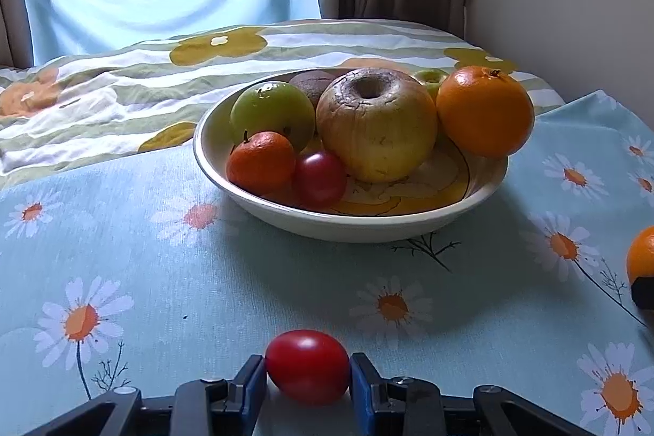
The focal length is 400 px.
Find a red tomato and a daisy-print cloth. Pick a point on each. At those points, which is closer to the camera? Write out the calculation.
Red tomato: pixel (308, 367), depth ≈ 13.6 cm
Daisy-print cloth: pixel (101, 252), depth ≈ 21.7 cm
Compare the depths: 13.6 < 21.7
Closer: red tomato
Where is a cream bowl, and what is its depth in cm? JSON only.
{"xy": [368, 225], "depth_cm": 17.6}
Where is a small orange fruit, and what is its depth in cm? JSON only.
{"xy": [262, 160], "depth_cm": 19.9}
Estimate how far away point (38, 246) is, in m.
0.223
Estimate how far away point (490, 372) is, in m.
0.165
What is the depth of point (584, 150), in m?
0.293
